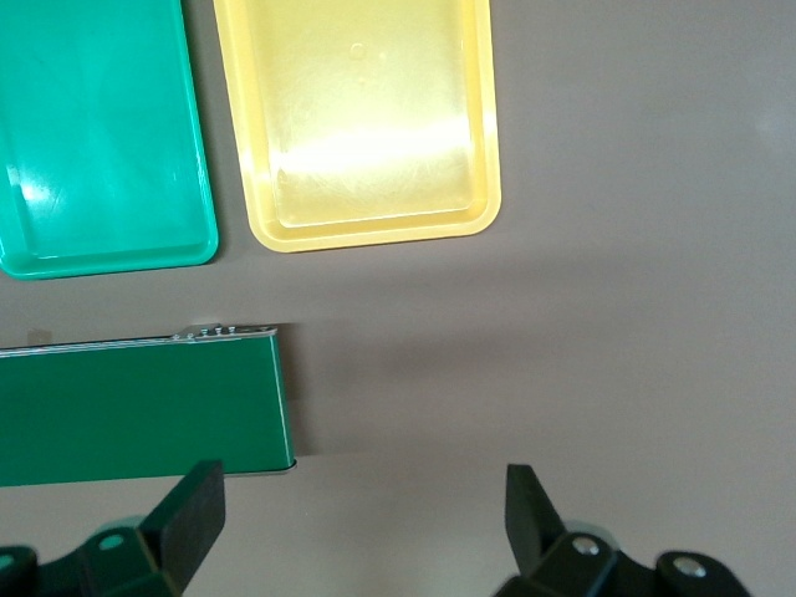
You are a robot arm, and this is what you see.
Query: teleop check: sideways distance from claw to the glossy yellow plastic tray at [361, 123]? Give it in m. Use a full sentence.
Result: With respect to the gripper tips, the lateral displacement of the glossy yellow plastic tray at [361, 123] is 0.028 meters to the left.
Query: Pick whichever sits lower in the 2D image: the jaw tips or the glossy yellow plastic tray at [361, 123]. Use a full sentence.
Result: The jaw tips are lower in the 2D image.
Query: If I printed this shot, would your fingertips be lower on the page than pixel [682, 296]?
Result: Yes.
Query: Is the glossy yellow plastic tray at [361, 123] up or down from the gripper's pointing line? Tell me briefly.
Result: The gripper should go up.
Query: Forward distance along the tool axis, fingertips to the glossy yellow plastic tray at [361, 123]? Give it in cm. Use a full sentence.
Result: The remaining forward travel before the fingers are even with the glossy yellow plastic tray at [361, 123] is 37.2 centimeters.
